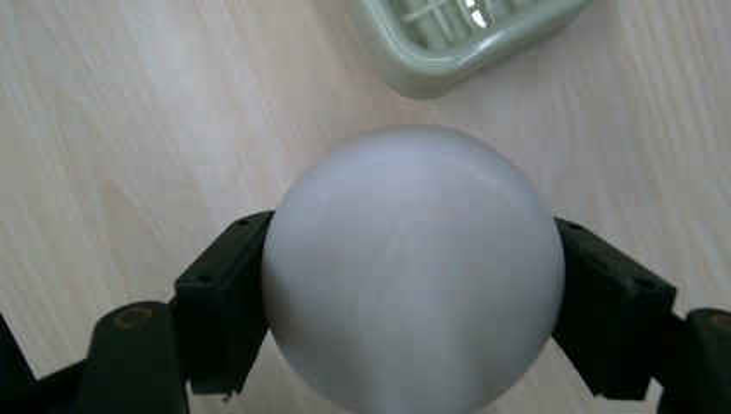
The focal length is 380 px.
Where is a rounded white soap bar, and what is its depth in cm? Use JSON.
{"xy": [412, 269], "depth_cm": 6.8}
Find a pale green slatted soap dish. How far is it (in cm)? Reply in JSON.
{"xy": [433, 38], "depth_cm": 13.2}
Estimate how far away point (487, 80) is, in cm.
15.1
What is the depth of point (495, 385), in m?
0.07
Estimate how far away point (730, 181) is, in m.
0.15
